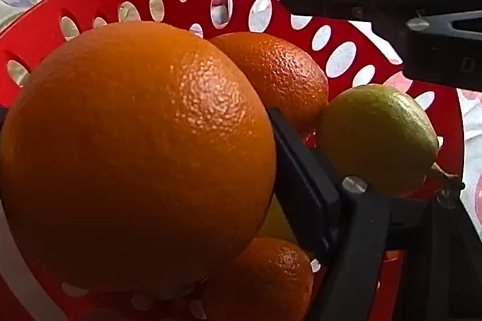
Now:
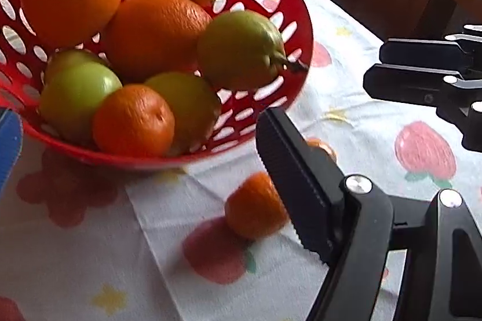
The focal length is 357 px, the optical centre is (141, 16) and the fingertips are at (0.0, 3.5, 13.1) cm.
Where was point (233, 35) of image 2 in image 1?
[386, 138]
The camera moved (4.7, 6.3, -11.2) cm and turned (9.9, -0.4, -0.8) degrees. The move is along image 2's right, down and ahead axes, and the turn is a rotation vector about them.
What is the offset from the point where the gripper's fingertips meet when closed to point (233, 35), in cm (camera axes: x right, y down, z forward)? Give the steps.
Same point in image 1: (386, 138)
Lens distortion: too large to triangulate
Depth by eye ≈ 21.9 cm
Right of the camera ≈ 5.8 cm
Down from the camera ≈ 1.2 cm
Offset = (right, down, depth) - fingertips = (5.8, 1.2, 21.9) - (0.0, 3.5, 13.1) = (5.8, -2.3, 8.8) cm
Between the fingers? no
